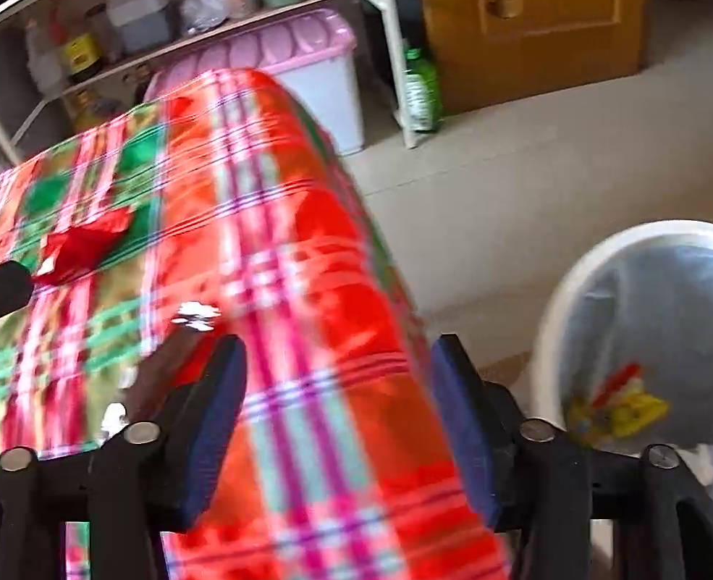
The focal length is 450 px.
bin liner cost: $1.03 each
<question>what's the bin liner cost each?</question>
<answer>Each bin liner costs $1.03.</answer>
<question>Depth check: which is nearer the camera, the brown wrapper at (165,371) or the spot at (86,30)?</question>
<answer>The brown wrapper at (165,371)</answer>
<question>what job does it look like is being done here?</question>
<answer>Putting wrappers in the bin</answer>
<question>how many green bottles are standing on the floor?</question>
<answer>There is one green bottle on the floor.</answer>
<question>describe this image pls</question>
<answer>A two-fingered gripper hovers over a surface with a bright plaid cloth and some wrappers on it, with a lined bin to the right and a shelf with a pink-lidded box behind.</answer>
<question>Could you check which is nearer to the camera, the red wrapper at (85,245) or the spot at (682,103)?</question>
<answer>The red wrapper at (85,245)</answer>
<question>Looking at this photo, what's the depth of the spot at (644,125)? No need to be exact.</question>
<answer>103 centimeters</answer>
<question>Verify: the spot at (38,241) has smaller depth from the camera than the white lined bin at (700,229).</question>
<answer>Nope</answer>
